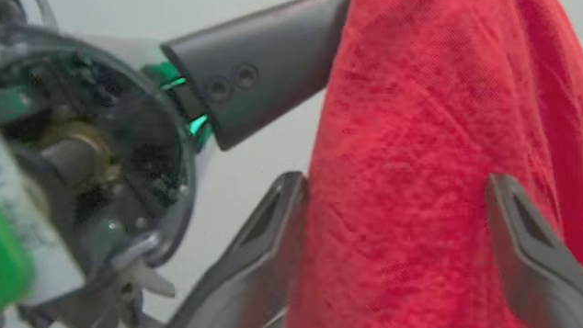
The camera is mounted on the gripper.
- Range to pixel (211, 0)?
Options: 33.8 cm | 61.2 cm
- 61.2 cm
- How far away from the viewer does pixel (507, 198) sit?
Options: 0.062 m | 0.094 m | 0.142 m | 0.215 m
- 0.094 m
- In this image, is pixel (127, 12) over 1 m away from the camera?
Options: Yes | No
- No
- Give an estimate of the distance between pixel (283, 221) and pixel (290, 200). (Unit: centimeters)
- 0.7 cm
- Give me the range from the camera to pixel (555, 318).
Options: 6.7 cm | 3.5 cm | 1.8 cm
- 6.7 cm
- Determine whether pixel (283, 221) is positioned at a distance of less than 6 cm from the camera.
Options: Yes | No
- No
